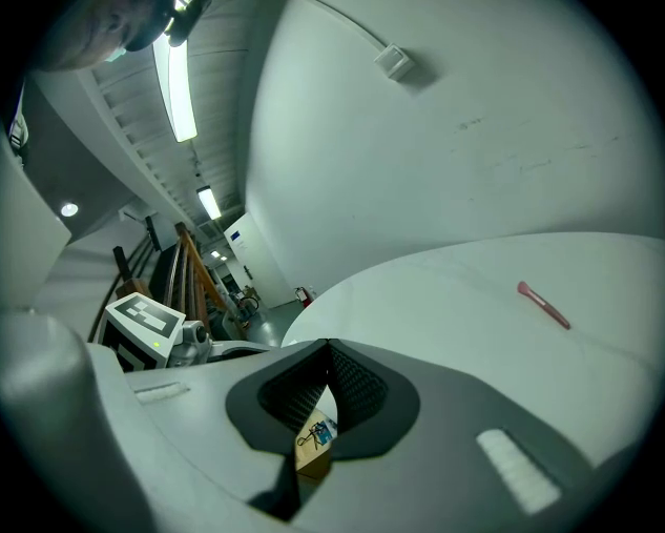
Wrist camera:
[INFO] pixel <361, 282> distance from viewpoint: 0.56 m
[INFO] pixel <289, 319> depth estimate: 2.52 m
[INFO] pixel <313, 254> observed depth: 1.37 m
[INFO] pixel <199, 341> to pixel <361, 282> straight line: 0.49 m
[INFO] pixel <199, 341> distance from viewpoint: 0.12 m
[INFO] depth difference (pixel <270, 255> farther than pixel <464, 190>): 2.55 m
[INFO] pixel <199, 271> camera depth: 2.25 m
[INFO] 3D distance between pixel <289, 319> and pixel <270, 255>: 1.23 m
